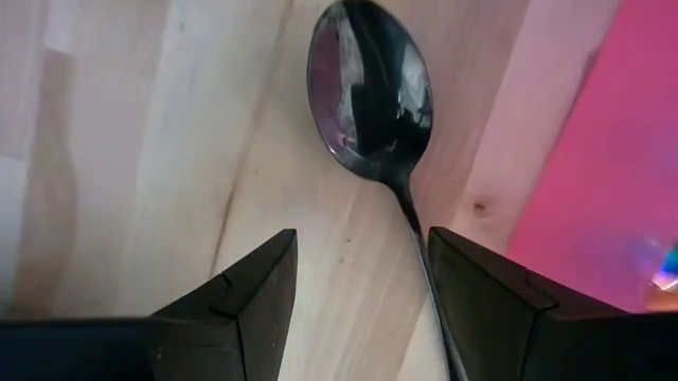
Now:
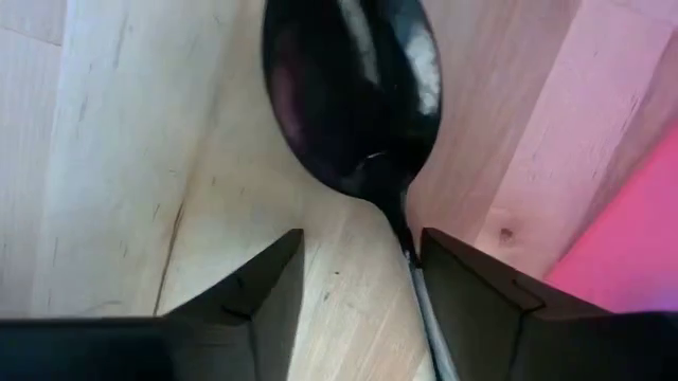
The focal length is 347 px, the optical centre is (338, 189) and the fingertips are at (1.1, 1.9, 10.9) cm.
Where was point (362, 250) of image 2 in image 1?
[370, 222]
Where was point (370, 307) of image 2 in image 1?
[376, 268]
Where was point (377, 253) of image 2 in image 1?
[383, 223]
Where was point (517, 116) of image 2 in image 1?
[482, 108]
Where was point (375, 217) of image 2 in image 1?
[378, 196]
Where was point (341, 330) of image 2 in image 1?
[354, 289]
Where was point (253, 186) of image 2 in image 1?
[286, 176]
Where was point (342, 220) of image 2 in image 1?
[352, 200]
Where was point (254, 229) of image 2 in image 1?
[286, 209]
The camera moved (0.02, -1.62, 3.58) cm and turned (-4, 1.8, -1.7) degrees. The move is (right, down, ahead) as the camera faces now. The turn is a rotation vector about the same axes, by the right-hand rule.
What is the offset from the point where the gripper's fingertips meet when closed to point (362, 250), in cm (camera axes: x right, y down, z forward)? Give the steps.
In image 1: (370, 222)
Lens distortion: small
Without the rotation = (370, 222) rotated by (4, -1.8, 1.7) degrees = (358, 198)
Disparity in y = 198 - 250 = -52 px
Pixels from centre = 198 - 189 = 9 px
Depth = (focal length * move down - pixels from centre * move ahead) / disparity = (347 * (-1.62) - 9 * 3.58) / (-52) = (-562.14 - 32.22) / (-52) = -594.36 / (-52) = 11.4 cm
Right of the camera = (x - centre x) * depth / focal length = (362 - 338) * 11.4 / 347 = 0.8 cm
Down from the camera = (y - centre y) * depth / focal length = (250 - 189) * 11.4 / 347 = 2.0 cm
From the fingertips = (right, down, depth) - fingertips = (0.8, 2.0, 11.4) - (1.1, 1.9, 10.9) = (-0.3, 0.1, 0.5) cm
Would closing now pinch that exact spot? yes
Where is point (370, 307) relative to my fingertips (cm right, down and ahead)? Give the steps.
In image 1: (376, 268)
Lens distortion: small
Without the rotation = (376, 268) rotated by (4, -1.8, 1.7) degrees = (363, 244)
Disparity in y = 244 - 307 = -63 px
Pixels from centre = 244 - 189 = 55 px
Depth = (focal length * move down - pixels from centre * move ahead) / disparity = (347 * (-1.62) - 55 * 3.58) / (-63) = (-562.14 - 196.9) / (-63) = -759.04 / (-63) = 12.0 cm
Right of the camera = (x - centre x) * depth / focal length = (370 - 338) * 12.0 / 347 = 1.1 cm
Down from the camera = (y - centre y) * depth / focal length = (307 - 189) * 12.0 / 347 = 4.1 cm
From the fingertips = (right, down, depth) - fingertips = (1.1, 4.1, 12.0) - (1.1, 1.9, 10.9) = (0.0, 2.2, 1.1) cm
Would closing now pinch that exact spot? no
